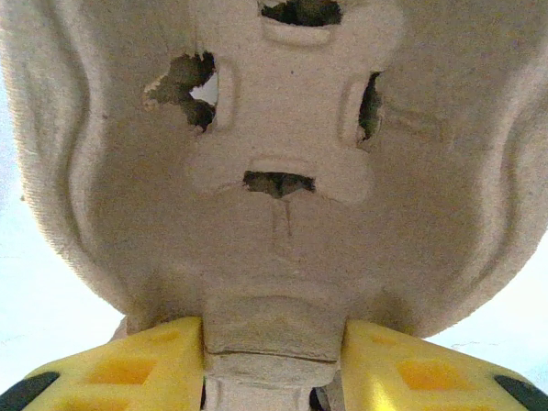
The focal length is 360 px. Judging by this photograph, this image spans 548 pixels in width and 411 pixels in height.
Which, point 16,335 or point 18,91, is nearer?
point 18,91

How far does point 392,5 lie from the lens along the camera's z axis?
0.244 feet

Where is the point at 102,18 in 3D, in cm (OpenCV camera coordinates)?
(-2.9, -3.2, 6.1)

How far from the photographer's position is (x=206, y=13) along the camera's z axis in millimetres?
77

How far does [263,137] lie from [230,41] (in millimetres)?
23

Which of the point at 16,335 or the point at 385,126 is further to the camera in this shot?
the point at 16,335

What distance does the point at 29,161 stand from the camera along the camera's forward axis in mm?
63

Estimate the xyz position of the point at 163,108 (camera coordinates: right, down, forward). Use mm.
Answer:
(-25, -22, 80)

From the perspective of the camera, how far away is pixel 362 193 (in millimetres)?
92

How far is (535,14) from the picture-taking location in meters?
0.063

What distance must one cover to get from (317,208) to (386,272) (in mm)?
23

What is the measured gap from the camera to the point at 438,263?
0.083m

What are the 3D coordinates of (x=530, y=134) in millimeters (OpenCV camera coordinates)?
(49, -14, 69)

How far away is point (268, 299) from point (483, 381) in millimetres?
43

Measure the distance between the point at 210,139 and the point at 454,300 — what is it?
0.069m

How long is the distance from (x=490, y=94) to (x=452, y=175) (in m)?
0.017

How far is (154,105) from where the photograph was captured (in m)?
0.078

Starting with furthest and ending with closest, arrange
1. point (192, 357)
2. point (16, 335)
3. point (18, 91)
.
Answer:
point (16, 335)
point (192, 357)
point (18, 91)

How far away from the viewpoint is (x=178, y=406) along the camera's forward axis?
0.224ft

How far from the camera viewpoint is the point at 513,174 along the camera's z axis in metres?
0.072

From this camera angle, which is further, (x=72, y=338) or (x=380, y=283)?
(x=72, y=338)

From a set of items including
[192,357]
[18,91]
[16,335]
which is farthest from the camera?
[16,335]
